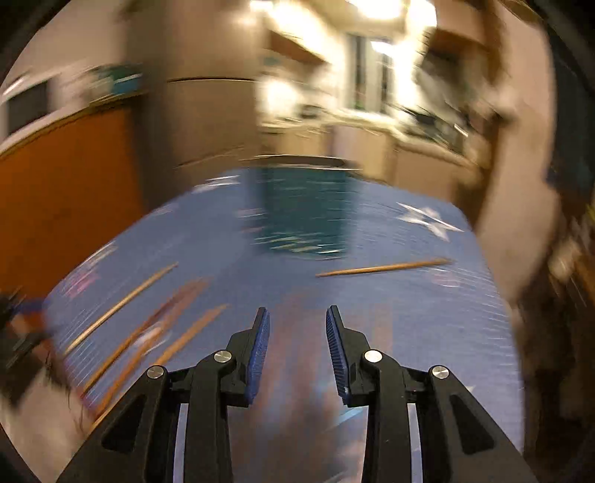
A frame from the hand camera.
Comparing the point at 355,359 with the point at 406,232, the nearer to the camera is the point at 355,359.
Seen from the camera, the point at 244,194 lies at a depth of 56.5 cm.
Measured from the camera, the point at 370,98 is 263.5 cm away.
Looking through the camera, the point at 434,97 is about 162.0 cm away.
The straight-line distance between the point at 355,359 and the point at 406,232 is 39.6 cm.
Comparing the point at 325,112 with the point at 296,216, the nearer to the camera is the point at 296,216.
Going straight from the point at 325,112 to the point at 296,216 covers 313.1 cm.
